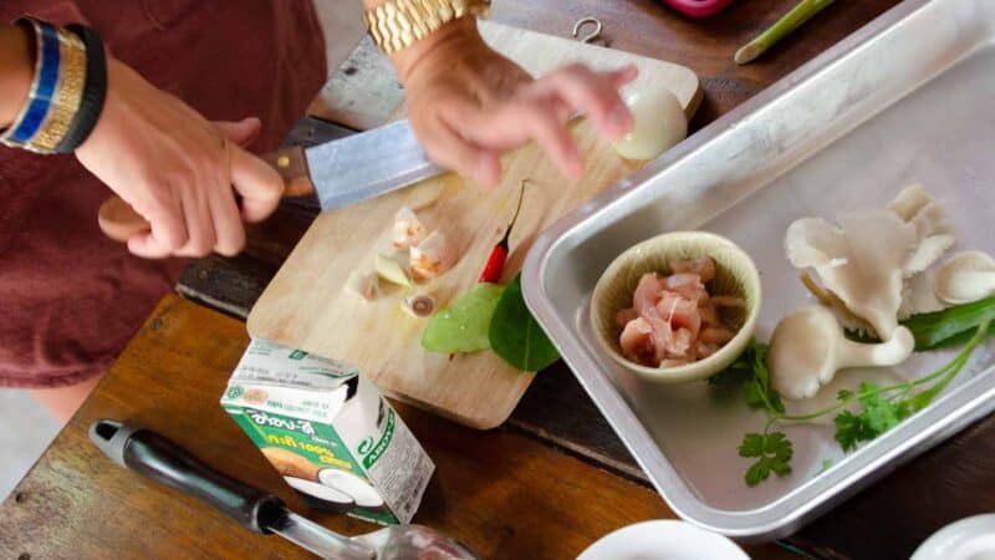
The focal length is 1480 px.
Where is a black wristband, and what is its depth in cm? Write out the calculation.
Pixel: (88, 90)
Opposite edges: (74, 151), (96, 31)
Size in pixels = sqrt((96 - 74)^2 + (151 - 31)^2) = 122 px
True size ≈ 6.8 cm
Depth = focal length * true size / size in pixels = 1480 * 6.8 / 122 = 82.5 cm
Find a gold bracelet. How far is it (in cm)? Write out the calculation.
Pixel: (64, 93)
Opposite edges: (47, 152), (78, 37)
Size in pixels = sqrt((78 - 47)^2 + (152 - 37)^2) = 119 px
True size ≈ 6.6 cm
Depth = focal length * true size / size in pixels = 1480 * 6.6 / 119 = 82.1 cm
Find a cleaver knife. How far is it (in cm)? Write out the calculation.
Pixel: (322, 172)
Opposite edges: (98, 219), (424, 152)
Size in pixels = sqrt((424 - 98)^2 + (219 - 152)^2) = 333 px
True size ≈ 20.8 cm
Depth = focal length * true size / size in pixels = 1480 * 20.8 / 333 = 92.4 cm
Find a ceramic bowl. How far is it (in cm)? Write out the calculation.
Pixel: (657, 261)
Opposite edges: (591, 311), (759, 285)
Size in pixels = sqrt((759 - 591)^2 + (311 - 285)^2) = 170 px
True size ≈ 9.3 cm
Depth = focal length * true size / size in pixels = 1480 * 9.3 / 170 = 81.0 cm
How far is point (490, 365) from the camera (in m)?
0.843
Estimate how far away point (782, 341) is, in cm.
78.6
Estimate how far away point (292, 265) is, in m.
0.928
